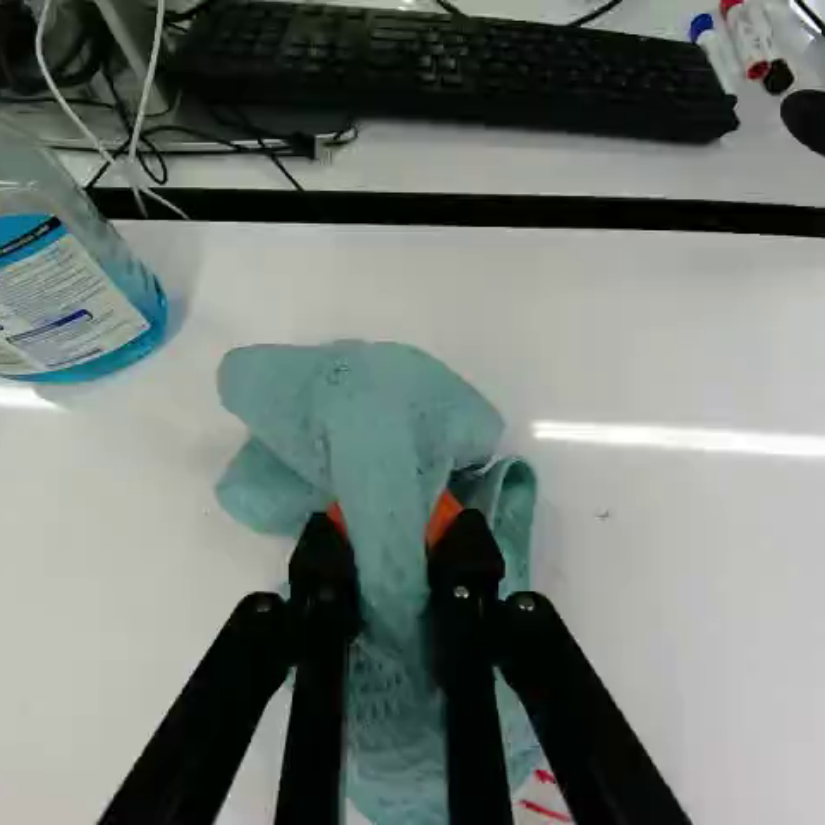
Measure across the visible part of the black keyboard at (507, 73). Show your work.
Actual size ≈ 43.3 cm
Endpoints: (180, 46), (722, 92)
Size in the image = sqrt((722 - 180)^2 + (92 - 46)^2) = 544 px
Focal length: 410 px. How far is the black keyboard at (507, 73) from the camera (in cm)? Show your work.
Depth = focal length * actual size / size in the image = 410 * 43.3 / 544 = 32.6 cm
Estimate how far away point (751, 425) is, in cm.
25.9
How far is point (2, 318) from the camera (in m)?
0.203
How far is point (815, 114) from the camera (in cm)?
34.0
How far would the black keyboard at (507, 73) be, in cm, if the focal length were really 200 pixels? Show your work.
Depth = focal length * actual size / size in the image = 200 * 43.3 / 544 = 15.9 cm
